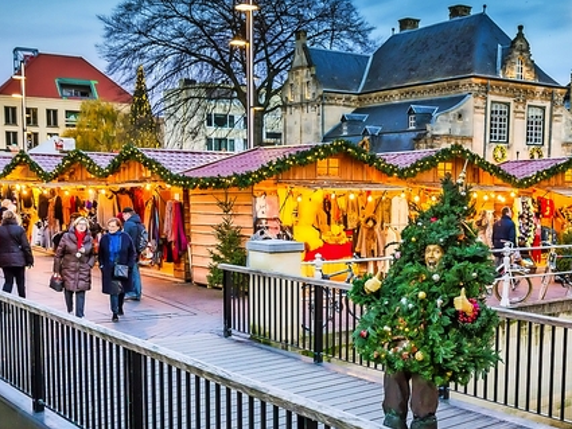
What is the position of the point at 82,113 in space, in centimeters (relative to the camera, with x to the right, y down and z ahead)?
(-1232, -612, 4600)

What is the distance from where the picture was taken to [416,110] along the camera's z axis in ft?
131

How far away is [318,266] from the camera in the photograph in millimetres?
9982

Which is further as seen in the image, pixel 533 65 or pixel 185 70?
pixel 533 65

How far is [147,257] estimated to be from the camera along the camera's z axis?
17979 mm

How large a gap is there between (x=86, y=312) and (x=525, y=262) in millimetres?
8018

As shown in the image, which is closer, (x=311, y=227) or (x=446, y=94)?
(x=311, y=227)

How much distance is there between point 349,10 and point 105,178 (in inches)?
882

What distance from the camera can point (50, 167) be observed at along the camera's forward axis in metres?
21.6

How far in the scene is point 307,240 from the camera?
16.0 metres

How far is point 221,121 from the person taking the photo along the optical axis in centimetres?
5641

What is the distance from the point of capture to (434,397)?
4.76 meters

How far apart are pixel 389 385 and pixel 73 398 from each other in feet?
8.79

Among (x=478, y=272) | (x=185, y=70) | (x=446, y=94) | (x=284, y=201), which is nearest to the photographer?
(x=478, y=272)

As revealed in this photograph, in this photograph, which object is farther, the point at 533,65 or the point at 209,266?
the point at 533,65

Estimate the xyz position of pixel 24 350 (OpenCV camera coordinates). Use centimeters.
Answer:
(-236, 124, 677)

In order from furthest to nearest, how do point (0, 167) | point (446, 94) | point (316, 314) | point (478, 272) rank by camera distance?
1. point (446, 94)
2. point (0, 167)
3. point (316, 314)
4. point (478, 272)

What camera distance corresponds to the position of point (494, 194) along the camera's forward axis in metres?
19.0

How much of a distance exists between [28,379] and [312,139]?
130 ft

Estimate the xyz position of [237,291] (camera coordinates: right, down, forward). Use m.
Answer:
(-0.65, 1.05, 9.98)

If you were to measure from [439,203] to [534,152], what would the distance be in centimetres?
4034

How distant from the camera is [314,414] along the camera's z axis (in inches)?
132

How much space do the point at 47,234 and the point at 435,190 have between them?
41.0 feet
